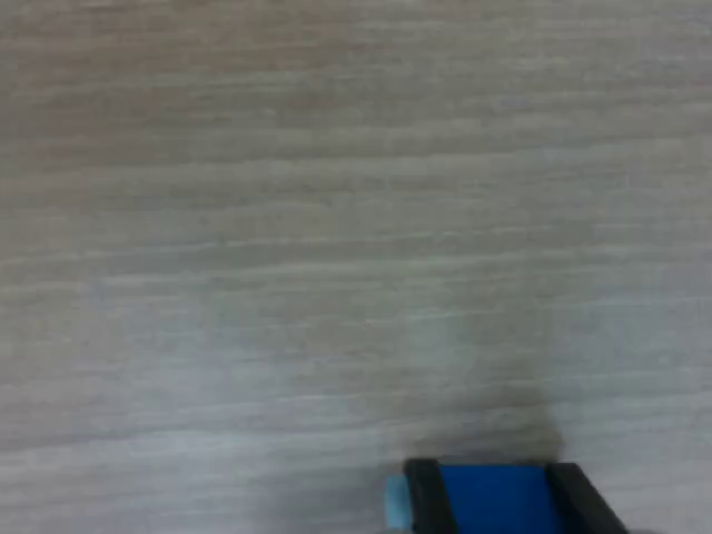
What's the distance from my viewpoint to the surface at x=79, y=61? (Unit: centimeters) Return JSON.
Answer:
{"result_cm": 11.4}
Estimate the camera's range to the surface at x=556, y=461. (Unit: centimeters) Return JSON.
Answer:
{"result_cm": 16.3}
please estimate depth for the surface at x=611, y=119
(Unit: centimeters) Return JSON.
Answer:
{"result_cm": 12.6}
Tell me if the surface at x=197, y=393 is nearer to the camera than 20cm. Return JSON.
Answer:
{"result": true}
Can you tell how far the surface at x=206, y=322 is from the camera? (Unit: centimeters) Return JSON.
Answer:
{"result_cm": 13.8}
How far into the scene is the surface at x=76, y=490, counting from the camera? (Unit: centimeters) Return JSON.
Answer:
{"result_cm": 15.4}
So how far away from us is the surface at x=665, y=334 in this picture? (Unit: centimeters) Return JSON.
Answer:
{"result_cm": 14.9}
